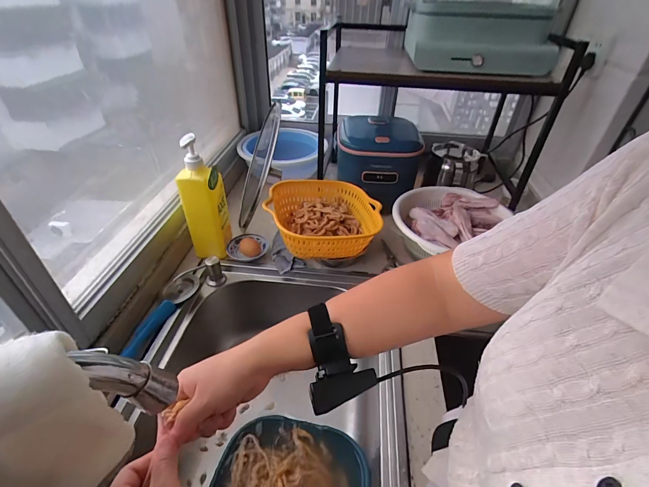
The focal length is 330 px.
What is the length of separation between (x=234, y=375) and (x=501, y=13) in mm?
818

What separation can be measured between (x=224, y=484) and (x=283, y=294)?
0.359 metres

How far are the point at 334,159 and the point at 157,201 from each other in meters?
0.563

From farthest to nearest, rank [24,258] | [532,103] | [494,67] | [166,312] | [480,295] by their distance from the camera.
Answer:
[532,103]
[494,67]
[166,312]
[24,258]
[480,295]

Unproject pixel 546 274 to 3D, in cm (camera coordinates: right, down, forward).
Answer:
(16.9, 2.4, 25.2)

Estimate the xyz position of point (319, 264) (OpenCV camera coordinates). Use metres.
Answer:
(-0.011, 0.050, 0.770)

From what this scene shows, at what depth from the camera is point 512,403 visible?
21.5 centimetres

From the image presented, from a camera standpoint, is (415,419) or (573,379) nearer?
(573,379)

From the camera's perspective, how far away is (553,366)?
0.201m

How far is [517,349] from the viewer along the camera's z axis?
0.224 meters

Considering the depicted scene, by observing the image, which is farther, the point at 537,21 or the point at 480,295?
the point at 537,21

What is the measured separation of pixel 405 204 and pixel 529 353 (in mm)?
634

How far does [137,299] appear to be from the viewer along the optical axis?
0.637 meters

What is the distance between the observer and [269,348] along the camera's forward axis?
1.079 feet

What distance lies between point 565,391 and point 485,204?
67.3 centimetres

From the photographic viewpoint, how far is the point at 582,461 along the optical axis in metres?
0.176

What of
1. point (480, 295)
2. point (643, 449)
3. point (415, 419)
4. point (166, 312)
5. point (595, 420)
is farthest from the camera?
point (166, 312)

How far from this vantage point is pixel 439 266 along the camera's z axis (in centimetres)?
34.1

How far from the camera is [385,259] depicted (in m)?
0.782

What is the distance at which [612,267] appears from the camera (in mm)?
193

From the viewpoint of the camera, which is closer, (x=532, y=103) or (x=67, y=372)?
(x=67, y=372)

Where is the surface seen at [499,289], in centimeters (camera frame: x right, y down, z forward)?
(15.1, 4.0, 28.4)

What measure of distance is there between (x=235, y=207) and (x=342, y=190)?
0.468 meters
